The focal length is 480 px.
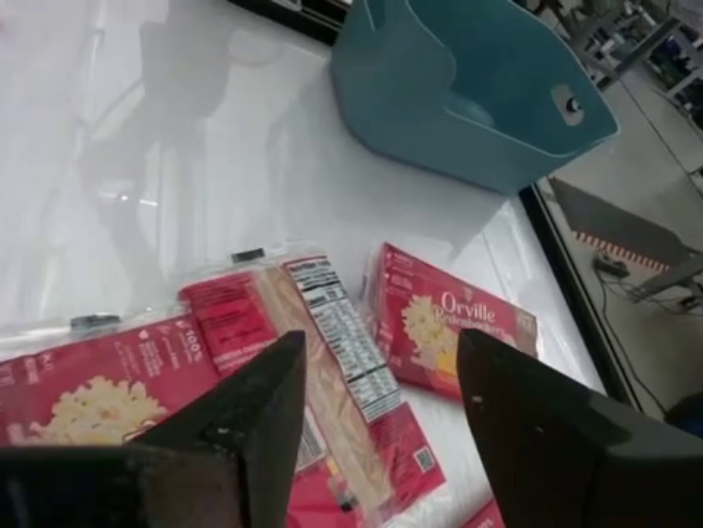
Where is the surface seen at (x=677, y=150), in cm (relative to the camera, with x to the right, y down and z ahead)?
(302.2, -105.4, 448.7)

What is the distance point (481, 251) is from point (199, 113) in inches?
10.73

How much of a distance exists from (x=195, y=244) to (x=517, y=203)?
38.6 centimetres

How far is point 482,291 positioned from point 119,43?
0.333 meters

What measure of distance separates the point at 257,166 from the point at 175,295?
0.424 feet

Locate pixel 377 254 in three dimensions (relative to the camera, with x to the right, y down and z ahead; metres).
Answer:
(0.019, -0.007, 0.355)

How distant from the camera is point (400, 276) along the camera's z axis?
347 millimetres

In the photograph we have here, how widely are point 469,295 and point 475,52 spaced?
326 mm

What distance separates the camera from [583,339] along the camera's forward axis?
0.463 metres

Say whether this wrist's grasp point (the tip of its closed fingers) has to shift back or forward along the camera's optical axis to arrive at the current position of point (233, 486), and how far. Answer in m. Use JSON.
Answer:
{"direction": "back", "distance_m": 0.054}

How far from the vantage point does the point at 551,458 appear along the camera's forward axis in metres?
0.069

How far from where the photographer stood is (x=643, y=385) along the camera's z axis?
2.109 meters

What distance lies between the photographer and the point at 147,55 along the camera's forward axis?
0.344 metres

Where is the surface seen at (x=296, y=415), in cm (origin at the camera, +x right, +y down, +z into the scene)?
(-1.1, 2.9, 9.1)

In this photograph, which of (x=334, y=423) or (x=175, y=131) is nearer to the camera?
(x=334, y=423)

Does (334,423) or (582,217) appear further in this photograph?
(582,217)

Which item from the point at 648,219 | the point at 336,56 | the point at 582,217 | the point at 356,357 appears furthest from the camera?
the point at 648,219

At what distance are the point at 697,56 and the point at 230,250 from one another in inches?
251.73

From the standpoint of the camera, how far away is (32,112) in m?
0.267

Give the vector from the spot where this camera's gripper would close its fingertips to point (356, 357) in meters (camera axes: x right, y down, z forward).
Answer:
(-0.004, 0.037, 0.176)

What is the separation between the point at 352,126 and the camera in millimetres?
416

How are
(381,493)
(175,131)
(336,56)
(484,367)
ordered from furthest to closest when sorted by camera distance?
(336,56) > (175,131) > (381,493) > (484,367)

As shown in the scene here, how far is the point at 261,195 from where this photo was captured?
0.331m

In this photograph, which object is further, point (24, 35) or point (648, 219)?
point (648, 219)

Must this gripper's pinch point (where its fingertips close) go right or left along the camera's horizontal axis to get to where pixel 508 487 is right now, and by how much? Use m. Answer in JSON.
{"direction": "right", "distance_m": 0.021}

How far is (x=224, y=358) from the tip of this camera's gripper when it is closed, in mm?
155

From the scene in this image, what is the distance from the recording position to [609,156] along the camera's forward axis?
360.0 cm
